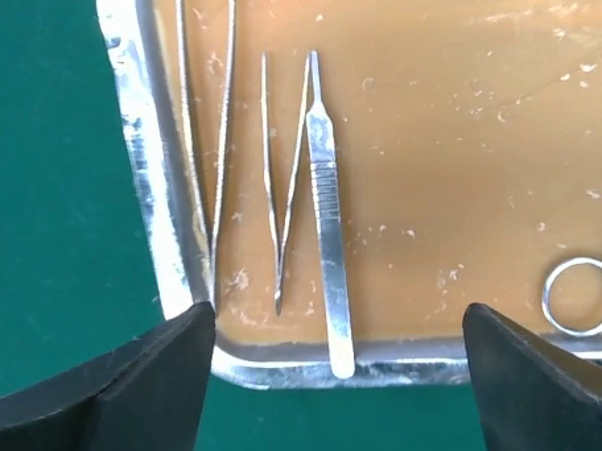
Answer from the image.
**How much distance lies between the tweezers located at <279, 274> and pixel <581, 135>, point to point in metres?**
0.125 meters

